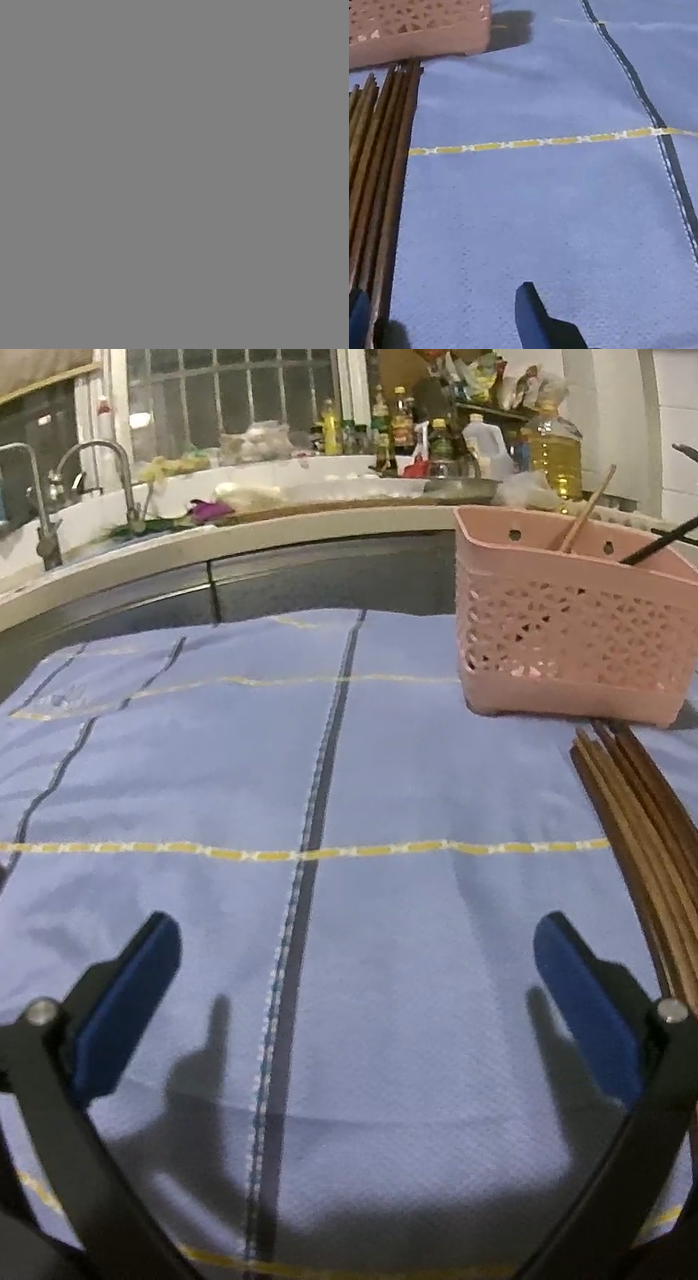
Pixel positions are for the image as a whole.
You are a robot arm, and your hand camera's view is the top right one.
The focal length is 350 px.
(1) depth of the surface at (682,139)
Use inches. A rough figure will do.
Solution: 7 in, roughly.
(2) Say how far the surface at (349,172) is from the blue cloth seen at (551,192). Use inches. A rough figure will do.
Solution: The distance is about 4 in.
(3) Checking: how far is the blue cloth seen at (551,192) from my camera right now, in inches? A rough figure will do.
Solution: It's roughly 6 in from the lens.
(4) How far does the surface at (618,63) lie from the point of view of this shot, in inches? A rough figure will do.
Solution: 9 in or so.
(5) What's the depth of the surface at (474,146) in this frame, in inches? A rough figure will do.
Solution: Somewhere near 7 in.
